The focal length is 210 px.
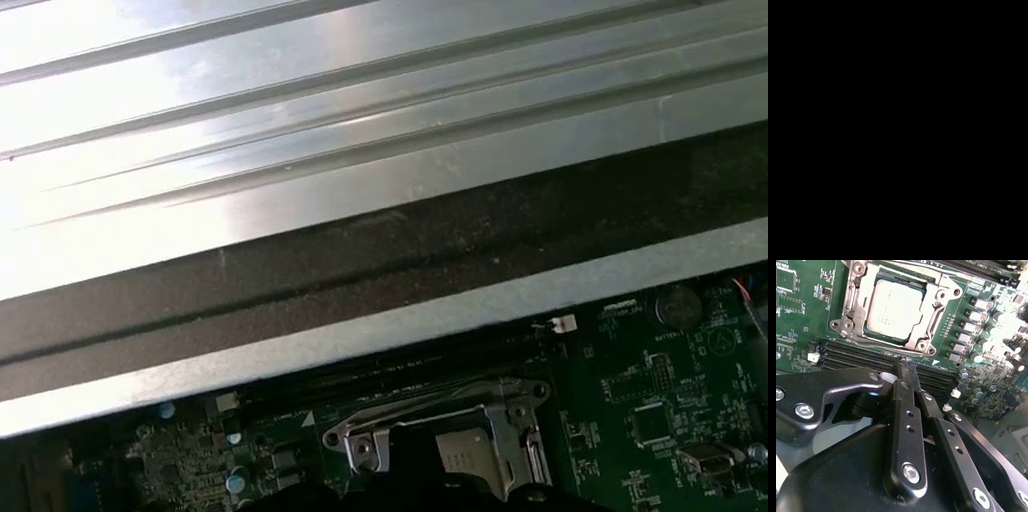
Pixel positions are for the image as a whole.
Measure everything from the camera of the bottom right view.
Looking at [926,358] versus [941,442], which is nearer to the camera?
[941,442]

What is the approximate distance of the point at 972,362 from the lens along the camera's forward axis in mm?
215

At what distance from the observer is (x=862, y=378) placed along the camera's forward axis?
0.346ft

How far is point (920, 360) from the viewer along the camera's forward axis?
8.26 inches

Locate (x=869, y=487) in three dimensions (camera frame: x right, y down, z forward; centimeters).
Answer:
(-1.0, 3.1, 6.2)

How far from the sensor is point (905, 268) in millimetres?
162

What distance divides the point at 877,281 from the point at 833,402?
0.12 metres

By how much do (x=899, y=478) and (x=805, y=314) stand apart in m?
0.17

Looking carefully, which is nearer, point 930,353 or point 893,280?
point 893,280

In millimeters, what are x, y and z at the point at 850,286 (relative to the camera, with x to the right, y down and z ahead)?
(-41, -80, 163)

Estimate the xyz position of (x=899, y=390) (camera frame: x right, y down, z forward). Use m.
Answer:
(-0.002, 0.002, 0.113)

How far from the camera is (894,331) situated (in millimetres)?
183

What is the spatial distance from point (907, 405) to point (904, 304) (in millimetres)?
105

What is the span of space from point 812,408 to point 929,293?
0.454 feet

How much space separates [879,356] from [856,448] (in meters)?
0.14

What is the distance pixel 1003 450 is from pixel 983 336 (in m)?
0.11

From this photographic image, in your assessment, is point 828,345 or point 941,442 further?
point 828,345

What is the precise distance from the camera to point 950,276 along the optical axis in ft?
0.55

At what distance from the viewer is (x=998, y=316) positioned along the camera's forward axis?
0.18 meters

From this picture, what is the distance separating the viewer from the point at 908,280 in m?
0.17

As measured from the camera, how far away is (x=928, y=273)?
16.5 centimetres

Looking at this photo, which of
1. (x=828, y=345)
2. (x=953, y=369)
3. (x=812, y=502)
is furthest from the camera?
(x=953, y=369)

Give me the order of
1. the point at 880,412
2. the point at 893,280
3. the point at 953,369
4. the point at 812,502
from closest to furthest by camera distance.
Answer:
the point at 812,502, the point at 880,412, the point at 893,280, the point at 953,369
